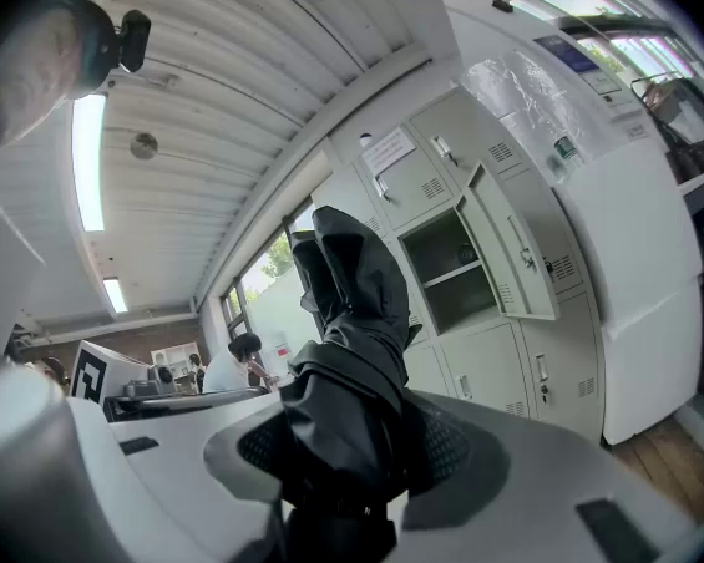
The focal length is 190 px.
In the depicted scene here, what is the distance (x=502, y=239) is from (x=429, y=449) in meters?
0.552

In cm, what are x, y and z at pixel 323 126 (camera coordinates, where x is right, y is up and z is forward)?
(-24.9, 132.2, 135.6)

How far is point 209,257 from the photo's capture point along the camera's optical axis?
105.54 inches

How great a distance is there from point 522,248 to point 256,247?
276.5 cm

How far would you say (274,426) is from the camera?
64 millimetres

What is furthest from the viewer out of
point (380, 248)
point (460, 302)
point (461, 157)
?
point (460, 302)

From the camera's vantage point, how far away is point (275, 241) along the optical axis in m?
2.354

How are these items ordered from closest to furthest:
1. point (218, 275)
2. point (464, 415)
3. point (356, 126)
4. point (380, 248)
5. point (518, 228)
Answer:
point (464, 415) < point (380, 248) < point (518, 228) < point (356, 126) < point (218, 275)

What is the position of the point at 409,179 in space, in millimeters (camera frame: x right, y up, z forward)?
(223, 405, 682)

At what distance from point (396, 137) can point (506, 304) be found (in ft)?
2.570

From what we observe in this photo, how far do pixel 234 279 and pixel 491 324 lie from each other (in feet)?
11.500

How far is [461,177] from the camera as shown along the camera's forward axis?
0.572 metres

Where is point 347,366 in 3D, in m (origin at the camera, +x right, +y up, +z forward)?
(-0.002, -0.039, 0.080)

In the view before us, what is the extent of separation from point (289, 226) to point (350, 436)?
90.70 inches

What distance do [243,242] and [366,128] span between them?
1.930 m

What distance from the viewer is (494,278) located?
530 mm

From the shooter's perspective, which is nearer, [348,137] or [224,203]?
[348,137]

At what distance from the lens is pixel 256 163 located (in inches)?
65.59

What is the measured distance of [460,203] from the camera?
55.8cm

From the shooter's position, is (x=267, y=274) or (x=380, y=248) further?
(x=267, y=274)

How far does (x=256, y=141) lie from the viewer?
1.440 m

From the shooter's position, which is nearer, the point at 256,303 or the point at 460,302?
the point at 460,302

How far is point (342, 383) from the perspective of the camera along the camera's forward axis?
76 millimetres
